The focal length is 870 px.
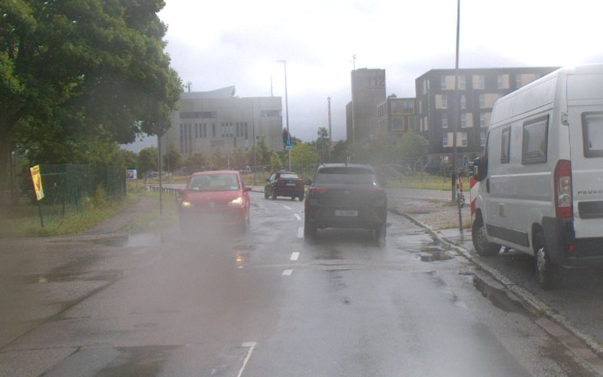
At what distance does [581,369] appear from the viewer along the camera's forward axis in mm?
9245

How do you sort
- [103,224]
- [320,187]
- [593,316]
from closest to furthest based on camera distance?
[593,316]
[320,187]
[103,224]

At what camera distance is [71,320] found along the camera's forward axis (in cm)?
917

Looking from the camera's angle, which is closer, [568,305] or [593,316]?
[593,316]

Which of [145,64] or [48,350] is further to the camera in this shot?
[145,64]

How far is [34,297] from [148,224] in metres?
13.9

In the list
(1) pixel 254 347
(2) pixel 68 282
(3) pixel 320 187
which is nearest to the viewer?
(1) pixel 254 347

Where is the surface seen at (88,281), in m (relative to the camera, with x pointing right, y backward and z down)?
(-2.99, -12.60, 1.25)

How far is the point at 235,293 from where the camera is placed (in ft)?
34.5

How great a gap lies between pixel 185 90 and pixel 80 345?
95.9 ft

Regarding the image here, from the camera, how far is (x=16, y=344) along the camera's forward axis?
8.00 m

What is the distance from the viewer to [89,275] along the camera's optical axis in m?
13.4

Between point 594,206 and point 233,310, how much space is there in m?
4.04

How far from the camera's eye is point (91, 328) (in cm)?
863

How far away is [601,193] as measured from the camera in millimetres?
9304

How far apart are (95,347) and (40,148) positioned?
149ft

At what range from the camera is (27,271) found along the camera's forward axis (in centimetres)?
1448

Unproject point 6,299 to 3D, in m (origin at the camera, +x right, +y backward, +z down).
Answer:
(-3.64, -11.11, 1.30)

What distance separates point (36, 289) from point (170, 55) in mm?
29441

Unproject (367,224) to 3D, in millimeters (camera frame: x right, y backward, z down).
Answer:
(1334, -17729, 700)

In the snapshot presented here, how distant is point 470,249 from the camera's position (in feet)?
49.4

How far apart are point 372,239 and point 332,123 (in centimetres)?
240

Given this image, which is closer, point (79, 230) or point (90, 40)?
point (79, 230)
